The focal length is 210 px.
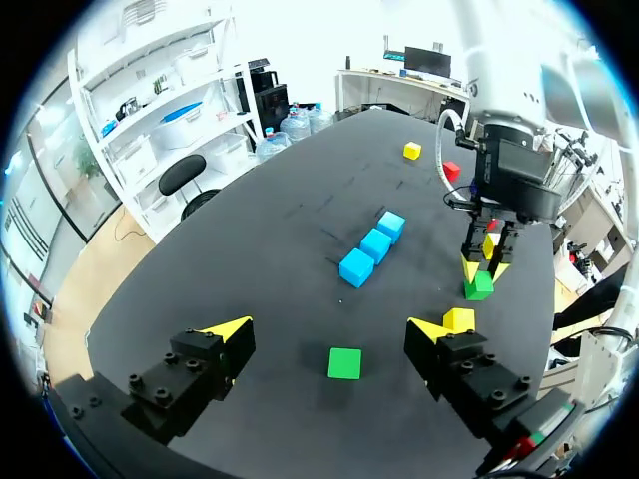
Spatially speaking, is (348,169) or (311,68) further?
(311,68)

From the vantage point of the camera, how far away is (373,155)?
44.8cm

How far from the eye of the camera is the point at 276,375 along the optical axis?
190 mm

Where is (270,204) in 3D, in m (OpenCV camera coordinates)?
(-0.104, -0.071, 0.357)

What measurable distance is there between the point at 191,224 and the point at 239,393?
311 mm

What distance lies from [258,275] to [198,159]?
1040mm

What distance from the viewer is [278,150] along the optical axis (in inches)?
50.59

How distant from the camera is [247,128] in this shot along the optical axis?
5.013 ft

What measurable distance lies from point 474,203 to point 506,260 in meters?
0.094

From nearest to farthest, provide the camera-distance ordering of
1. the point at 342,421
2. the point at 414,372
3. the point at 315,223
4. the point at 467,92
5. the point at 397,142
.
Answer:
the point at 342,421 < the point at 414,372 < the point at 315,223 < the point at 397,142 < the point at 467,92

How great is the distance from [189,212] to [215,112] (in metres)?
1.085

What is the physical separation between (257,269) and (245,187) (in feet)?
0.681

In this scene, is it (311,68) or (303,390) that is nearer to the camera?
(303,390)

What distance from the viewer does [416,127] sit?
57.2 centimetres

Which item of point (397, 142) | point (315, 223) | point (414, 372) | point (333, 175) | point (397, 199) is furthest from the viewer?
point (397, 142)

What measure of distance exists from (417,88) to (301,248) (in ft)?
10.602

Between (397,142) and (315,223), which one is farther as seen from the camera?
(397,142)

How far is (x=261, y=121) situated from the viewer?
4.742 ft

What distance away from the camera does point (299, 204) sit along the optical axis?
0.353 metres

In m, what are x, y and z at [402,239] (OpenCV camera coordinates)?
(0.108, -0.006, 0.295)

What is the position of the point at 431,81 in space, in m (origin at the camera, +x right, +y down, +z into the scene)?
(1.216, -1.926, 1.702)

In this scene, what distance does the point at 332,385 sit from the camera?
183 mm

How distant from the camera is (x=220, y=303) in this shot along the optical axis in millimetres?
244
